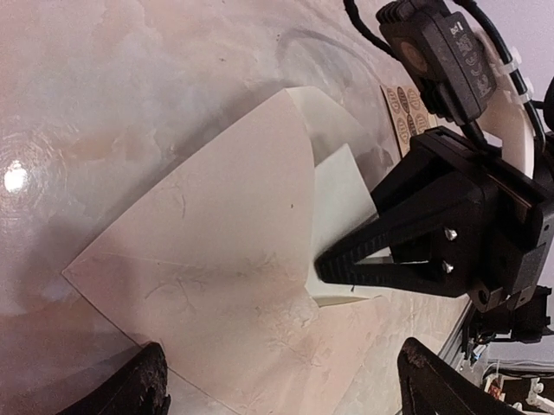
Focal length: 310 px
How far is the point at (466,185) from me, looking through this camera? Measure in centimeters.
approx. 11.1 cm

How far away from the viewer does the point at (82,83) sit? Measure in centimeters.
approx. 8.5 cm

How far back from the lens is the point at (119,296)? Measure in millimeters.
approx. 90 mm

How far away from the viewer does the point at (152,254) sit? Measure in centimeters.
approx. 10.0 cm

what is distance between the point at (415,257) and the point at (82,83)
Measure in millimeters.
approx. 166 mm

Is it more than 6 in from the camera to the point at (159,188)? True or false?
false

